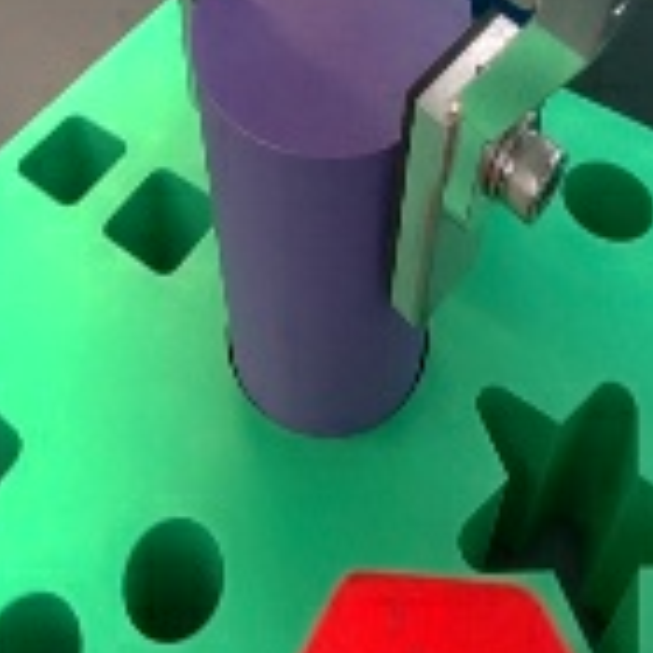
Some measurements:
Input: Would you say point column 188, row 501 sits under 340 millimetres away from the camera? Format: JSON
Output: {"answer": true}
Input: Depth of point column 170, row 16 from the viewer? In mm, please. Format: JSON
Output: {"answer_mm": 263}
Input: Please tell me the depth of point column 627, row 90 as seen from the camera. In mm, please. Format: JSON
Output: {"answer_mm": 307}
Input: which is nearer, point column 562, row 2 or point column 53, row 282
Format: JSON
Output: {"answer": "point column 562, row 2"}
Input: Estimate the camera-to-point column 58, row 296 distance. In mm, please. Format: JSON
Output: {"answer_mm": 194}
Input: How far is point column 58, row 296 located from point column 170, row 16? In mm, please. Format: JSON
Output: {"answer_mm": 107}
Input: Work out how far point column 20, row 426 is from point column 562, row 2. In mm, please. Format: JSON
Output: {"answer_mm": 140}
